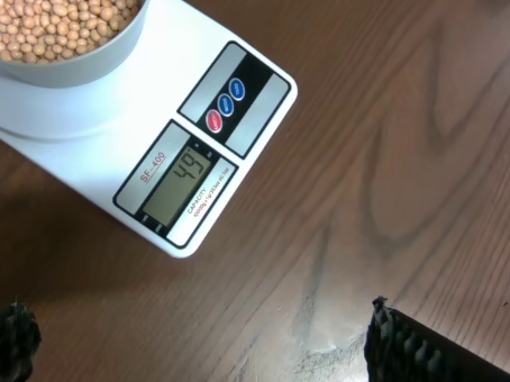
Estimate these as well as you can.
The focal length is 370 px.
Compute the left/right, up/down and forward/back components of the move to the scale at (151, 136), in the hand frame. A rough figure will do. Write numbers in words.
Answer:
left: three centimetres, up: one centimetre and forward: sixteen centimetres
The display at (188, 171) — how far ahead of the fingertips along the approach axis? A rough figure will do. Write numbers in words.
Answer:
fifteen centimetres
distance left right from fingers to the display at (188, 171)? A rough figure will do. Write numbers in words.
Answer:
left: one centimetre
